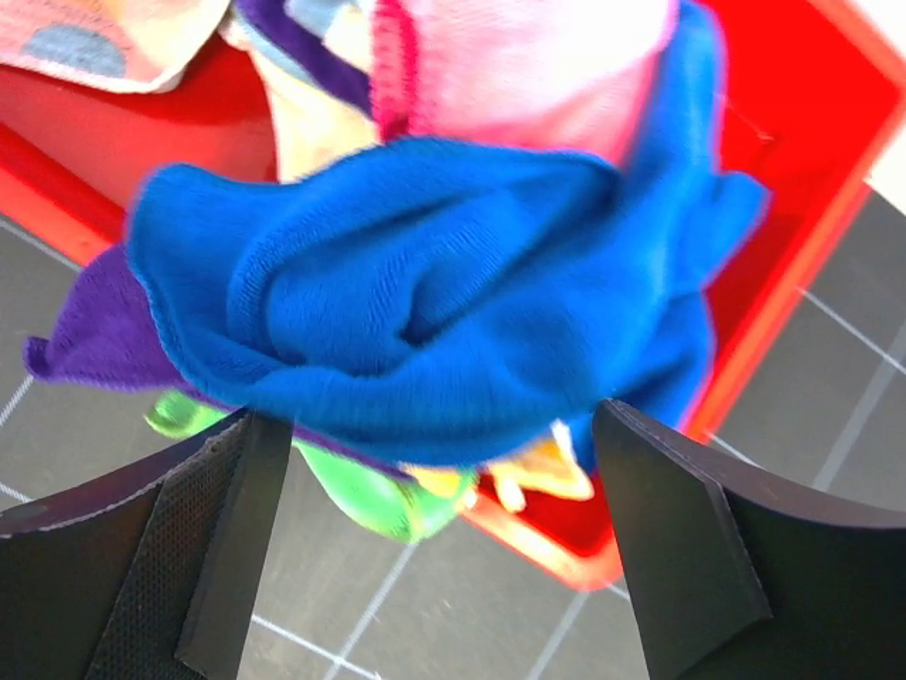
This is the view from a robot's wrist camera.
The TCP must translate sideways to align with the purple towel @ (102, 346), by 4.8 inches to the left.
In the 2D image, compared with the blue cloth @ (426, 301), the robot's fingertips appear lower.
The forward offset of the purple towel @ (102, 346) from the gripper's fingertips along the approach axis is 1.8 inches.
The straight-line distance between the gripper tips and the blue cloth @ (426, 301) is 1.2 inches.
